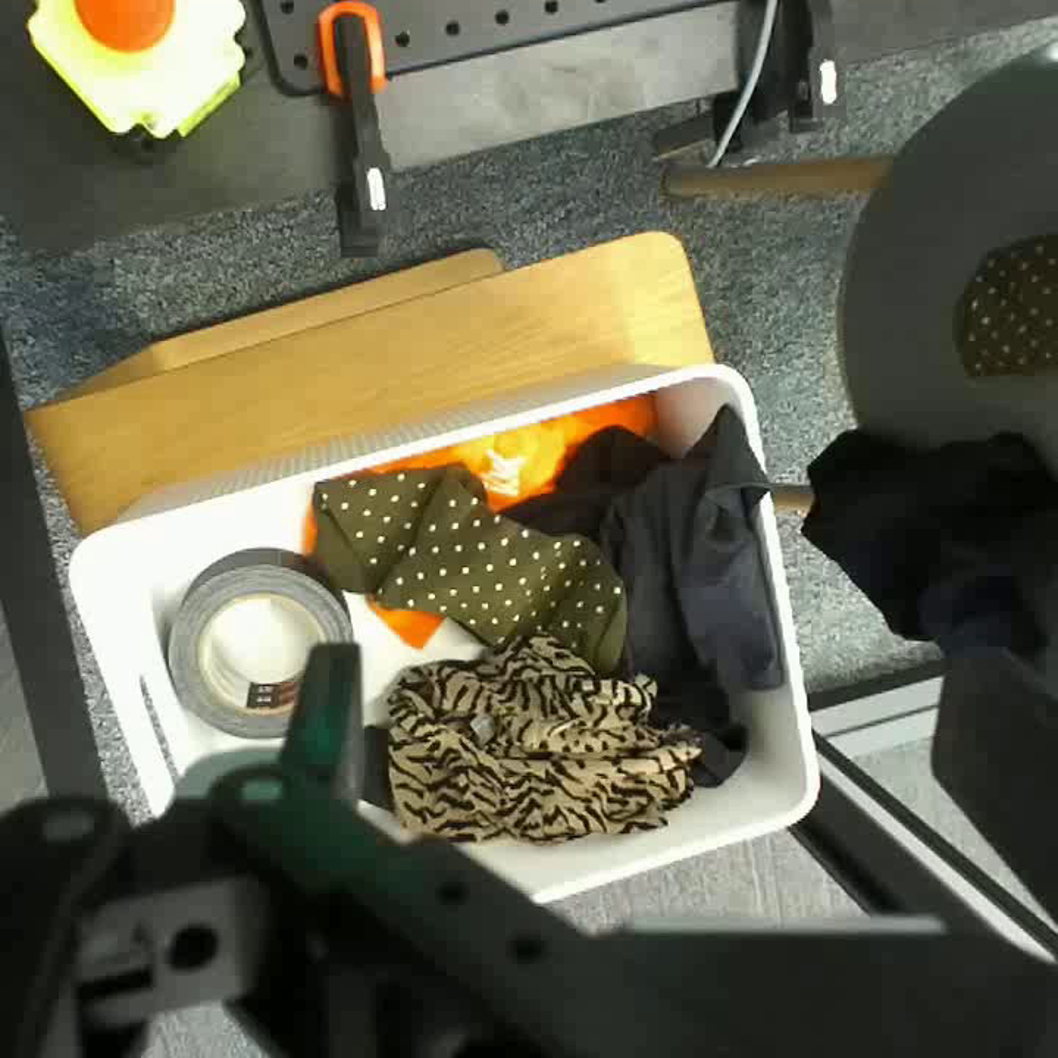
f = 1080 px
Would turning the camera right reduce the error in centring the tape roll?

No

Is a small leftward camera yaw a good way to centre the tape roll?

Yes

